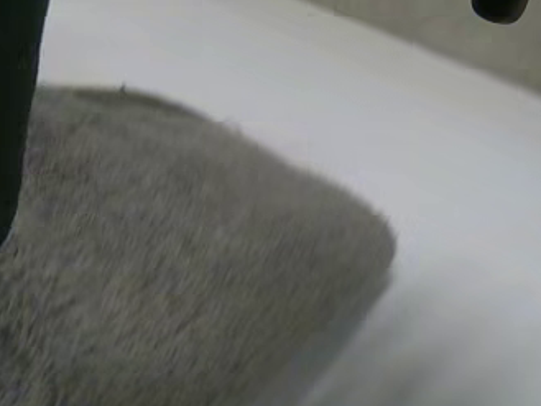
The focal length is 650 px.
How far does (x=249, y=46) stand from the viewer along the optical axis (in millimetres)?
655

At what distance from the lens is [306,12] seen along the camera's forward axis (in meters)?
0.825

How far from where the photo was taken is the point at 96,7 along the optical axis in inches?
26.91

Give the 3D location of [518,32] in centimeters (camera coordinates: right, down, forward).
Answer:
(27.0, -18.6, 68.7)

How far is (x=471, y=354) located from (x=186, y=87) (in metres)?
0.324

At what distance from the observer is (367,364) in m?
0.260

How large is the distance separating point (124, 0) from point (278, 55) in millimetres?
203

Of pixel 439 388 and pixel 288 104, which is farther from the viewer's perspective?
pixel 288 104

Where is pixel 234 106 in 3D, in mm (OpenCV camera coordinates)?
(-27, -75, 500)

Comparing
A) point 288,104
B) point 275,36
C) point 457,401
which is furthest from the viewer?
point 275,36

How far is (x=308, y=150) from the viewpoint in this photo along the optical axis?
44.7 centimetres

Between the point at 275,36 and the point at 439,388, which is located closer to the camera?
the point at 439,388

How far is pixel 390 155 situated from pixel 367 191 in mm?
72

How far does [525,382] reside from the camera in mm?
268

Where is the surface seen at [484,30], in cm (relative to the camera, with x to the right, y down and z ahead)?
(24.0, -19.4, 71.3)

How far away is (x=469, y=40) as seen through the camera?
0.728 metres

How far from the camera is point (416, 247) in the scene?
34.8 centimetres

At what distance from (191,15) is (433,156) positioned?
36.4 cm

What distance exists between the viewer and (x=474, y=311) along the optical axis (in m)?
0.307

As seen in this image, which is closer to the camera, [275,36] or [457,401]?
[457,401]

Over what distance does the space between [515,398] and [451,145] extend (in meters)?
0.275

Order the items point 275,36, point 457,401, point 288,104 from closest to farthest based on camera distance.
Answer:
point 457,401, point 288,104, point 275,36

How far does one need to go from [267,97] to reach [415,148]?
0.421 ft
